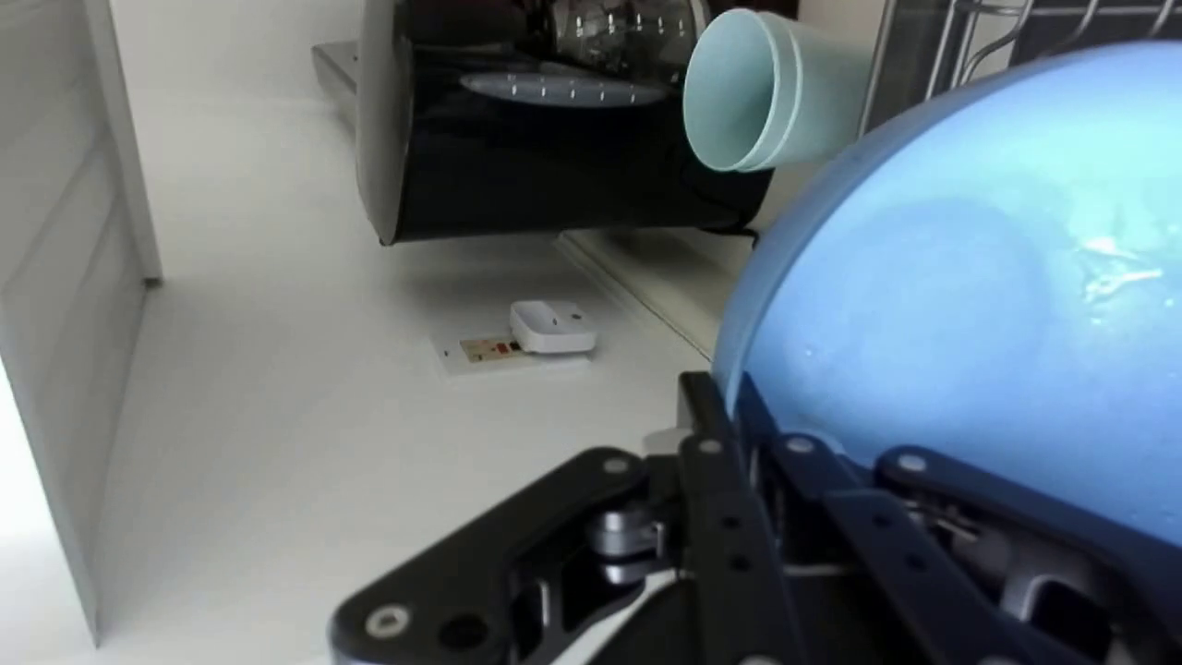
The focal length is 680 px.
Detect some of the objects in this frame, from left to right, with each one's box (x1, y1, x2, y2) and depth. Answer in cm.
- black coffee maker: [350, 0, 771, 245]; 45.4 cm
- white plug adapter: [510, 300, 597, 354]; 53.5 cm
- light blue plastic cup: [683, 9, 871, 171]; 43.4 cm
- metal dish rack: [862, 0, 1182, 133]; 34.6 cm

